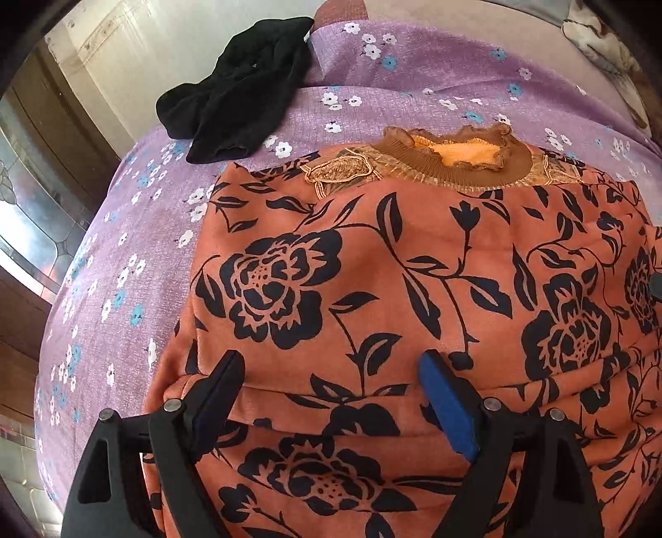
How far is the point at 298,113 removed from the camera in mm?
276

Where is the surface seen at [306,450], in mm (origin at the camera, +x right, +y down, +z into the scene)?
(-12, 81, 105)

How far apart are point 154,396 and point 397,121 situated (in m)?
0.33

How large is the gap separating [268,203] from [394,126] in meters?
0.17

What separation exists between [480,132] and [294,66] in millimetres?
285

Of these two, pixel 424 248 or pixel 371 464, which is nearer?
pixel 371 464

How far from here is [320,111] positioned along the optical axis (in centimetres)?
26.7

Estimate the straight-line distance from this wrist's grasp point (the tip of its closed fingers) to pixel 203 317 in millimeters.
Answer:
76

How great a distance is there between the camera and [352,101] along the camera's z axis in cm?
26.7

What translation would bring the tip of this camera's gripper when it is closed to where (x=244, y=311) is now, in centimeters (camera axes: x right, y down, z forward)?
(-4.8, -1.9, 0.6)

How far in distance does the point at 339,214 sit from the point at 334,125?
0.610 feet

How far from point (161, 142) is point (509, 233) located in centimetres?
58.2

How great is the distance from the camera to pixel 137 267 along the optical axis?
0.22 metres

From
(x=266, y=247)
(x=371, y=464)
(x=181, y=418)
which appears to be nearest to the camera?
(x=181, y=418)

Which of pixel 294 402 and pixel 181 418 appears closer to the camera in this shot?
pixel 181 418

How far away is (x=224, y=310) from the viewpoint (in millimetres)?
138

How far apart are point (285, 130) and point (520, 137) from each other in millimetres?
291

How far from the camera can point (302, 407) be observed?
0.10 metres

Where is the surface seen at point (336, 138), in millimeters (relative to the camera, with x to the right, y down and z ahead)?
(7, -158, 244)

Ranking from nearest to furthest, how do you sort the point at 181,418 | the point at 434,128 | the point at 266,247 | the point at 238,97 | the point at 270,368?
the point at 181,418 < the point at 270,368 < the point at 266,247 < the point at 434,128 < the point at 238,97

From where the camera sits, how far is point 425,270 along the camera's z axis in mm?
129

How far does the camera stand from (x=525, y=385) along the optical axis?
84 millimetres

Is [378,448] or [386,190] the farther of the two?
[386,190]

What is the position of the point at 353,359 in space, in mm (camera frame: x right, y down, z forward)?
(11, 36, 118)

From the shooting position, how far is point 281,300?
129 millimetres

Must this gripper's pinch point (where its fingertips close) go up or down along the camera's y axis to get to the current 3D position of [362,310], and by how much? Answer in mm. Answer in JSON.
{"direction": "up", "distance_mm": 21}

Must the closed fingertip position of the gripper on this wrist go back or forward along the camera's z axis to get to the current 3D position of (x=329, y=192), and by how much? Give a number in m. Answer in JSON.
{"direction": "forward", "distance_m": 0.055}
